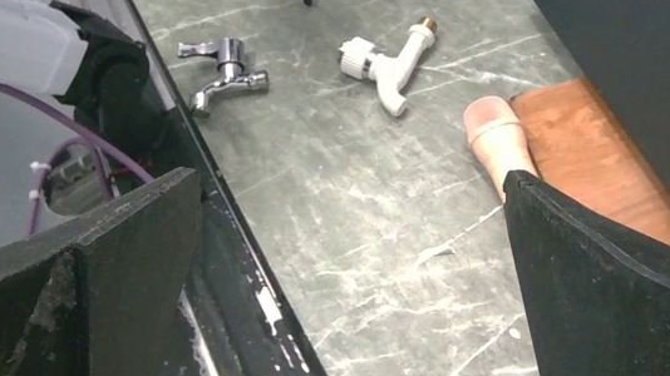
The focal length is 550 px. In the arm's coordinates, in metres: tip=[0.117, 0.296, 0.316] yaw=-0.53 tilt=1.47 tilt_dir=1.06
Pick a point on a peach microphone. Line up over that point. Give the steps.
Peach microphone: pixel (491, 120)
Where the gripper would land: (429, 366)
Error right in the picture ≈ 0.064 m
Error up in the picture ≈ 0.178 m
Picture right, in the arm's axes = (cos(yaw), sin(yaw)) = (cos(-0.53), sin(-0.53)) = (0.863, -0.506)
Picture up, in the arm's axes = (-sin(yaw), cos(yaw)) = (0.506, 0.863)
Move = error right × picture right + error up × picture up = 0.064 × (0.863, -0.506) + 0.178 × (0.506, 0.863) = (0.145, 0.121) m
New position = tip + move = (0.117, 0.296) + (0.145, 0.121) = (0.262, 0.417) m
Distance to move = √(0.145² + 0.121²) = 0.189 m
Lined up already (within 0.02 m)? 0.189 ≥ 0.02, so no
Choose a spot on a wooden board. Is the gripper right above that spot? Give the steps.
Wooden board: pixel (591, 163)
Where the gripper would land: (429, 366)
Error right in the picture ≈ 0.144 m
Error up in the picture ≈ 0.149 m
Picture right, in the arm's axes = (cos(yaw), sin(yaw)) = (cos(-0.53), sin(-0.53)) = (0.863, -0.506)
Picture up, in the arm's axes = (-sin(yaw), cos(yaw)) = (0.506, 0.863)
Move = error right × picture right + error up × picture up = 0.144 × (0.863, -0.506) + 0.149 × (0.506, 0.863) = (0.200, 0.056) m
New position = tip + move = (0.117, 0.296) + (0.200, 0.056) = (0.317, 0.352) m
Distance to move = √(0.200² + 0.056²) = 0.208 m
Lined up (within 0.02 m)? 0.208 ≥ 0.02, so no
